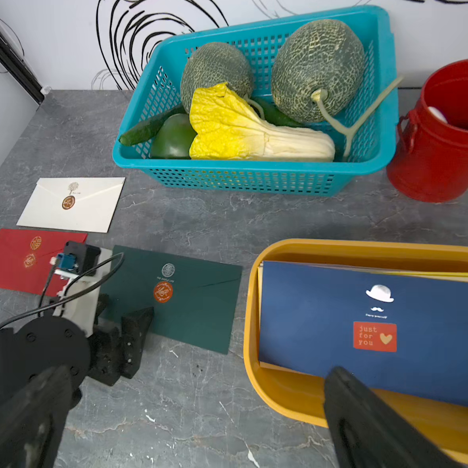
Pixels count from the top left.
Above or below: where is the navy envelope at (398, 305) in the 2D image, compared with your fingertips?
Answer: Above.
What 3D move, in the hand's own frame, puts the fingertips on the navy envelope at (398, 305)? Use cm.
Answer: 19.3 centimetres right, 8.7 centimetres down, 13.6 centimetres forward.
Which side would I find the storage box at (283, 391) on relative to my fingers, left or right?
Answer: Right.
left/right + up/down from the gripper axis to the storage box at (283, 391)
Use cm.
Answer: 9.2 centimetres right, 18.3 centimetres down.
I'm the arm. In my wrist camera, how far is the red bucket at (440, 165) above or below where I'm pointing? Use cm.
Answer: 1.6 centimetres up.
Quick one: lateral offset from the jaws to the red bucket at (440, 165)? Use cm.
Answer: 26.5 centimetres right.
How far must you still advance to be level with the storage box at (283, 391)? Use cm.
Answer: About 12.0 centimetres.
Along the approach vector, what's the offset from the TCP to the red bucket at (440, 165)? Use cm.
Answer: About 22.8 centimetres.
